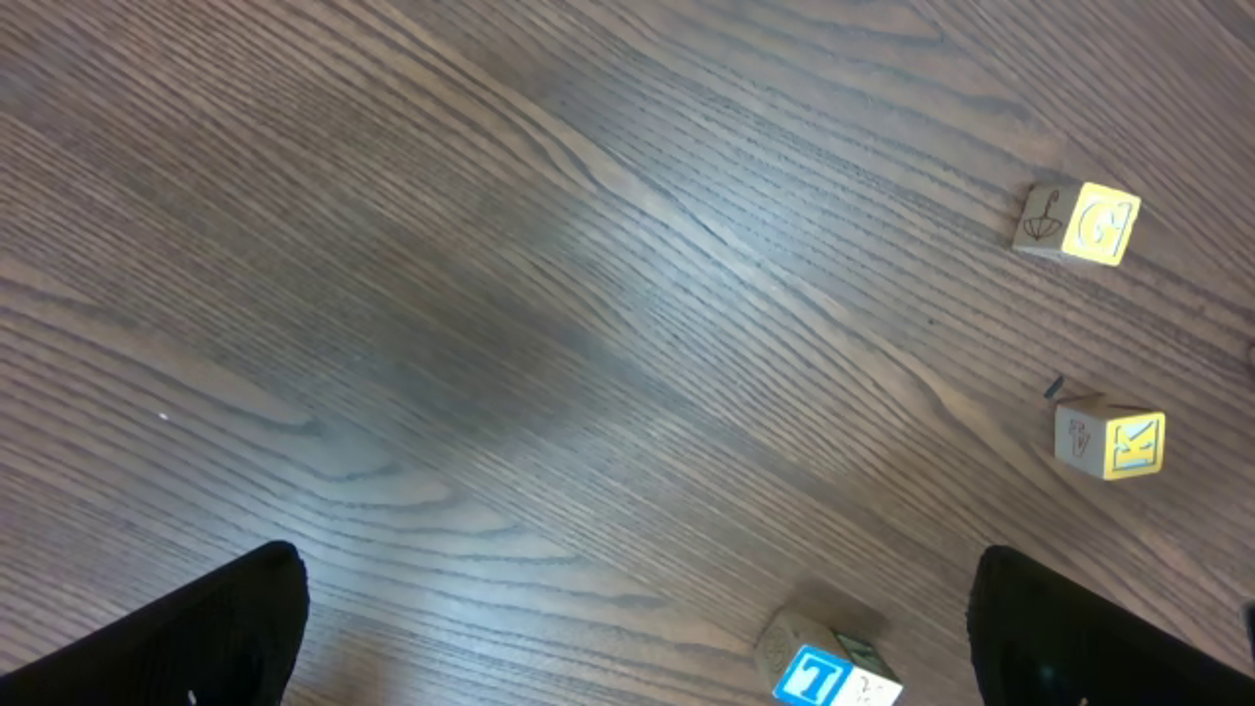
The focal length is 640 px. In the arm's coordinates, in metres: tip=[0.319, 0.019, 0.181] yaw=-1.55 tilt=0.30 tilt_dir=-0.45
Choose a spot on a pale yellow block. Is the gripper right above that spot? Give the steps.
Pale yellow block: pixel (1108, 434)
Spot straight below the gripper: (569, 350)
Offset right in the picture ~ 0.245 m
Offset up in the picture ~ -0.037 m
Picture right, in the arm's axes = (cos(yaw), sin(yaw)) = (cos(-1.55), sin(-1.55)) = (0.021, -1.000)
Picture up, in the arm's axes = (-sin(yaw), cos(yaw)) = (1.000, 0.021)
Move = offset right * picture right + offset up * picture up = 0.245 * (0.021, -1.000) + (-0.037) * (1.000, 0.021) = (-0.032, -0.246) m
New position = tip + move = (0.319, 0.019) + (-0.032, -0.246) = (0.287, -0.227) m
Length of the move = sqrt((-0.032)**2 + (-0.246)**2) = 0.248 m
Lined up (within 0.02 m)? 0.248 >= 0.02, so no
